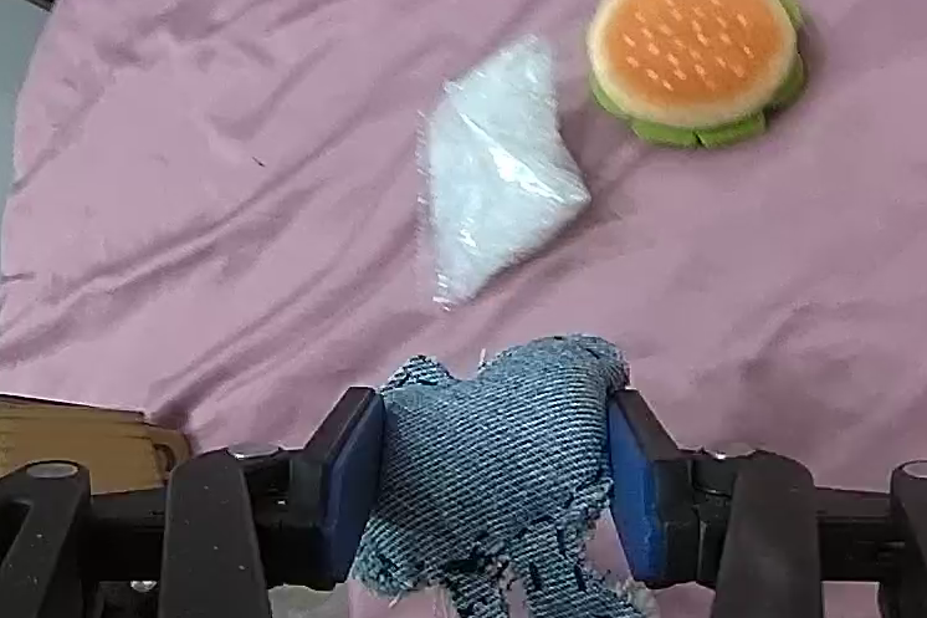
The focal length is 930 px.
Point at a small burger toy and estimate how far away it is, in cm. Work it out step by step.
Position in the image: (691, 47)
Endpoints: (590, 57), (798, 48)
Span in the image = √((798 - 590)² + (57 - 48)²) = 208 px
Actual span ≈ 5.8 cm
Distance from the camera = focal length · actual span / span in the image = 930 · 5.8 / 208 = 25.9 cm
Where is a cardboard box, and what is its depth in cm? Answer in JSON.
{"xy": [118, 445], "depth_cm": 34.8}
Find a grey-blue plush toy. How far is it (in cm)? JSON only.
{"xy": [498, 468], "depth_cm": 12.8}
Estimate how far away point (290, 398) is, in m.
0.334
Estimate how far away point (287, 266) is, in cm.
37.3
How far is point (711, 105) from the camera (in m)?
0.240
